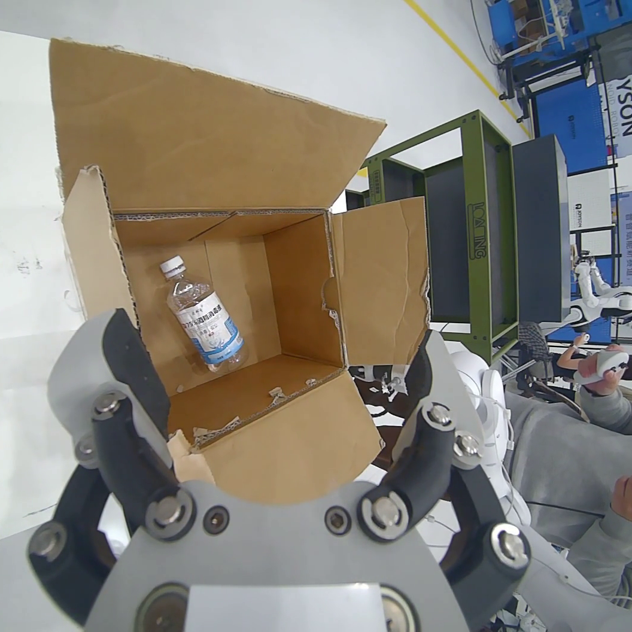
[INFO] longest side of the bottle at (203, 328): 6 inches
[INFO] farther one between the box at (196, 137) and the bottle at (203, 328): the bottle
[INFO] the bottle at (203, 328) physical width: 2 inches
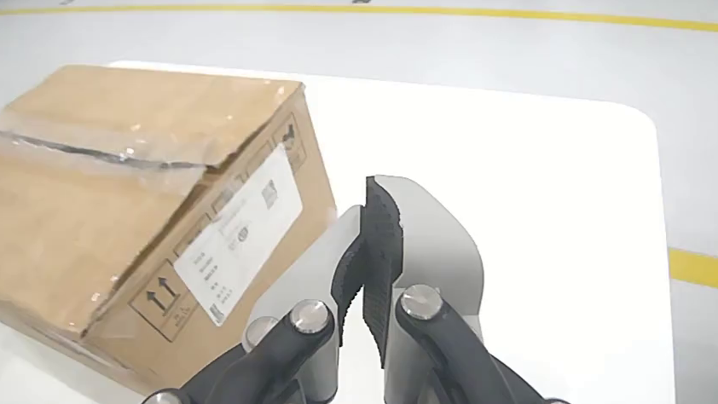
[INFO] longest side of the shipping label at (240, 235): 5 inches
